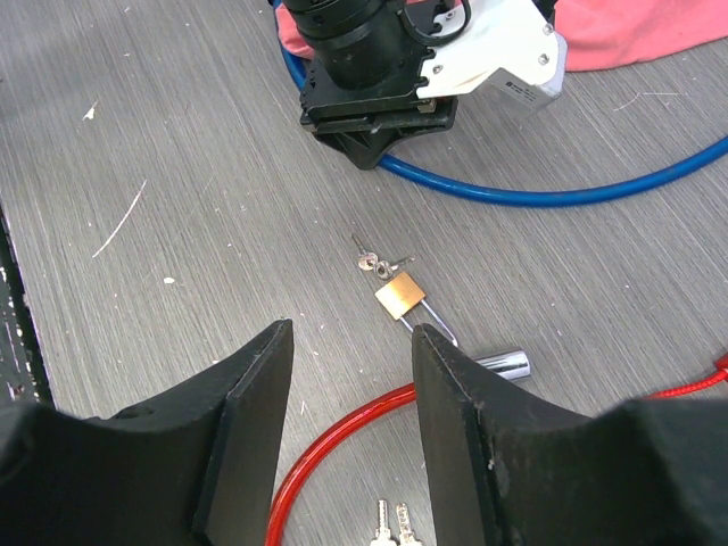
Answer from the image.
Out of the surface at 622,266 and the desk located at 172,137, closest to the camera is the surface at 622,266.
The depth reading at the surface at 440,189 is 362 mm.
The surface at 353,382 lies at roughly 331 mm from the camera.
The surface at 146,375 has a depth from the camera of 344 mm.
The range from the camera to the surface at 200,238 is 371 mm.
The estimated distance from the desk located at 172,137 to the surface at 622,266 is 393 mm.
